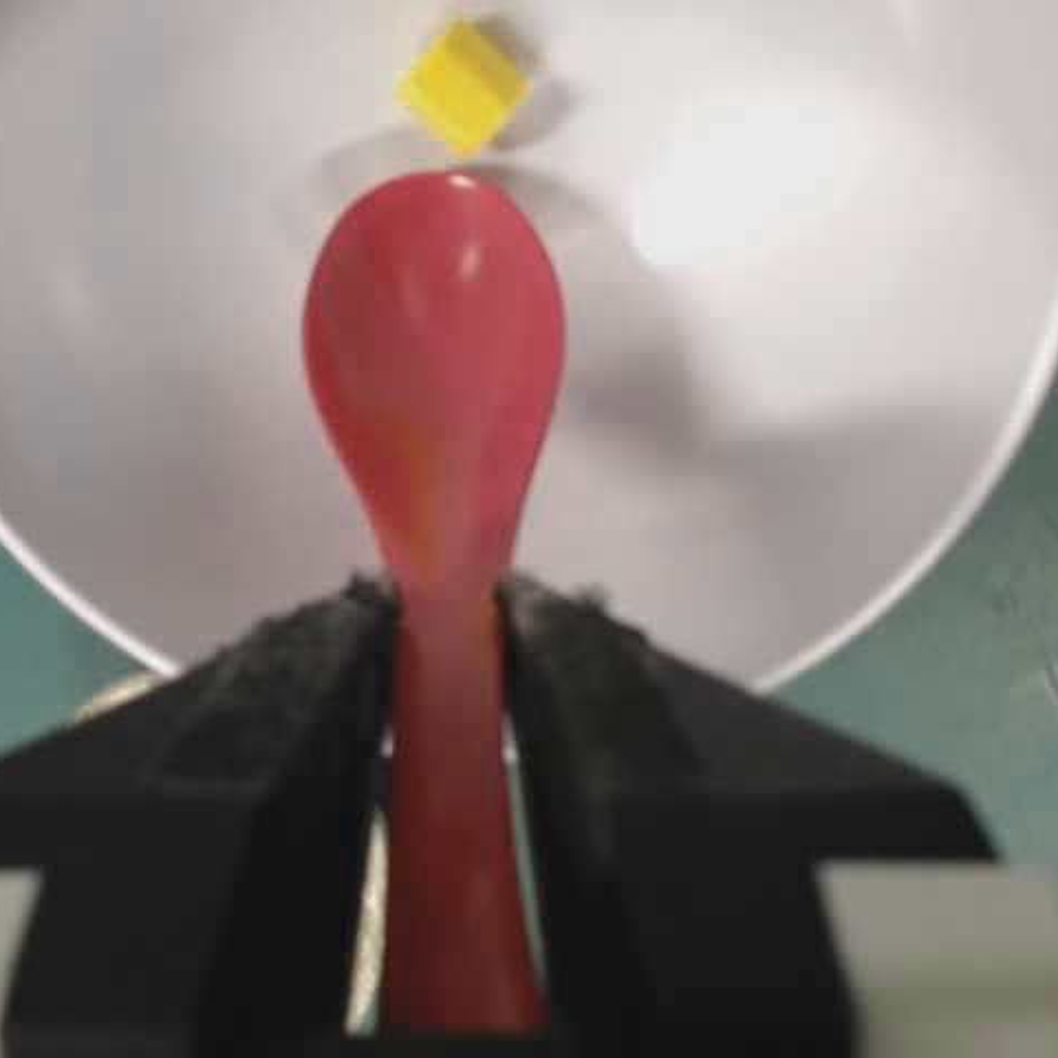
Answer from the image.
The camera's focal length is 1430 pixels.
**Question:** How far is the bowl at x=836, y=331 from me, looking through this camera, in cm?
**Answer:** The bowl at x=836, y=331 sits 21 centimeters from the camera.

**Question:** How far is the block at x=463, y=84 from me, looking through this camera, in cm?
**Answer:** The block at x=463, y=84 sits 22 centimeters from the camera.

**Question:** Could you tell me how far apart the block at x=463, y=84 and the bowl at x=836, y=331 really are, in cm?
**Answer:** A straight line from the block at x=463, y=84 to the bowl at x=836, y=331 would be 7 centimeters long.

